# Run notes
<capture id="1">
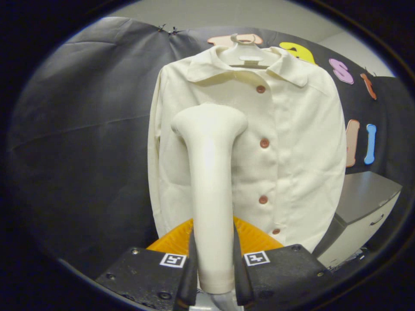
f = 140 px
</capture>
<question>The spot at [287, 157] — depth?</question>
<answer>19.8 cm from the camera.</answer>
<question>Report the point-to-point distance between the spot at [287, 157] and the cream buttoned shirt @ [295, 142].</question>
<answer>They're about 3.2 cm apart.</answer>
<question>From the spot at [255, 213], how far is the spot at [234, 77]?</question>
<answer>That's roughly 26.3 cm.</answer>
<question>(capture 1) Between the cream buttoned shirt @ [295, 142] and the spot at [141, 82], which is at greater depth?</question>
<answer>It would be the spot at [141, 82].</answer>
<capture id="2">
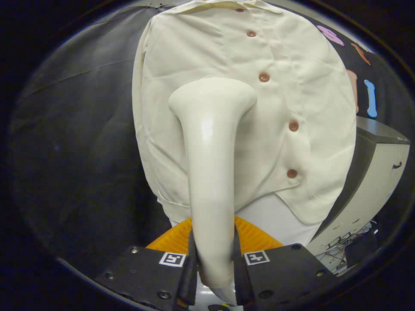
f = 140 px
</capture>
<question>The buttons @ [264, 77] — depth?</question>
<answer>I'd estimate 15.2 cm.</answer>
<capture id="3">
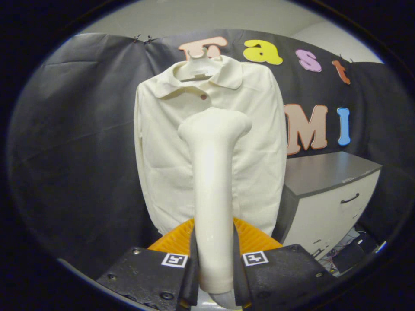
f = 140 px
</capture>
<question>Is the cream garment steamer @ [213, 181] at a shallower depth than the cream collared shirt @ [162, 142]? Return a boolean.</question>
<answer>True</answer>
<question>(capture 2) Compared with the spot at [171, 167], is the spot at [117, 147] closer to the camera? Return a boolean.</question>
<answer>False</answer>
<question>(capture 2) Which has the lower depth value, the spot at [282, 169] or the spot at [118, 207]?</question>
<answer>Closer: the spot at [282, 169]</answer>
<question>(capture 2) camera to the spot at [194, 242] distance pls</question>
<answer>About 9.3 cm.</answer>
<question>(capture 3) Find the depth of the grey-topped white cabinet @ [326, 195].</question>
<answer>Approximately 27.7 cm.</answer>
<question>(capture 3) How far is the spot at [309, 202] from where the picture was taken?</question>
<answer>About 28.5 cm from the camera.</answer>
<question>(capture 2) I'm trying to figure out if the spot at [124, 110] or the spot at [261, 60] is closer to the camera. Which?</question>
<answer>That would be the spot at [261, 60].</answer>
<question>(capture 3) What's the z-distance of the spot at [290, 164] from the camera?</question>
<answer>I'd say 48.1 cm.</answer>
